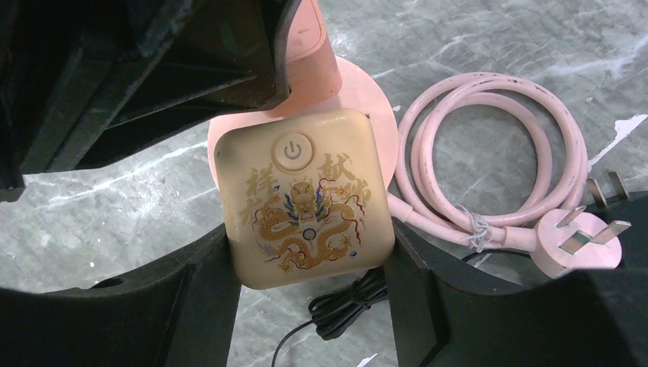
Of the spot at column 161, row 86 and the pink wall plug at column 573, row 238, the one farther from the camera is the pink wall plug at column 573, row 238.
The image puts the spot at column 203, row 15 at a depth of 7 centimetres.
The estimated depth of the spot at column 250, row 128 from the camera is 11 centimetres.
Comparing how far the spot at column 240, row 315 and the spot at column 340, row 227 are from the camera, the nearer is the spot at column 340, row 227.
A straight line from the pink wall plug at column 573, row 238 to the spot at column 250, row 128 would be 17 centimetres long.
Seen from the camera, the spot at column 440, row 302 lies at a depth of 7 centimetres.
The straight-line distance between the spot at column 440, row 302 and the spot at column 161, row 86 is 8 centimetres.
